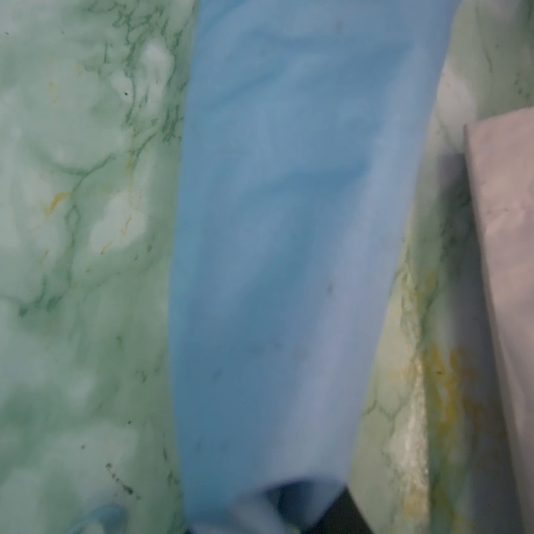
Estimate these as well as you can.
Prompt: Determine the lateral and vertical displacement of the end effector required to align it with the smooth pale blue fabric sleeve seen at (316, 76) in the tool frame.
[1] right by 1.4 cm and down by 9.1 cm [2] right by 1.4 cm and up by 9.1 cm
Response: 2

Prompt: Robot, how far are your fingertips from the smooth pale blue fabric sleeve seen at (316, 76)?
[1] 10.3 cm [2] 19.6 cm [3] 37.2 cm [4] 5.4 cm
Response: 1

